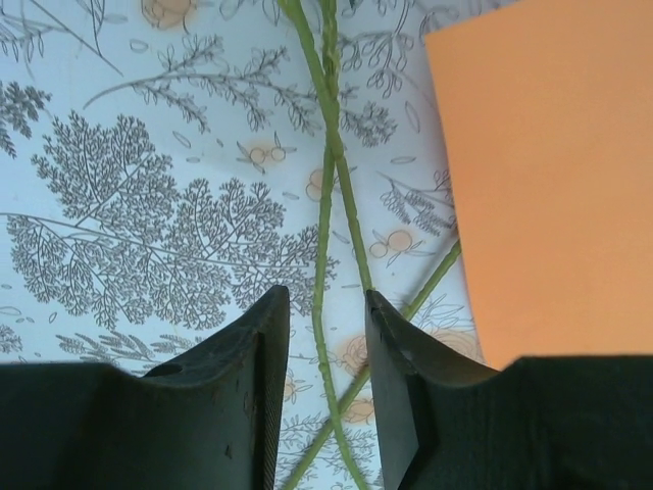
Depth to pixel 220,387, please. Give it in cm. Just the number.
6.1
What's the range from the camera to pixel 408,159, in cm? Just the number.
17.9
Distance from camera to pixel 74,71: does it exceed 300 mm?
no
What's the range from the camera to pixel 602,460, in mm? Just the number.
29
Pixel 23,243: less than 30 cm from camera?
yes
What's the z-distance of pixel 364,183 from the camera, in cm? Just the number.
18.3
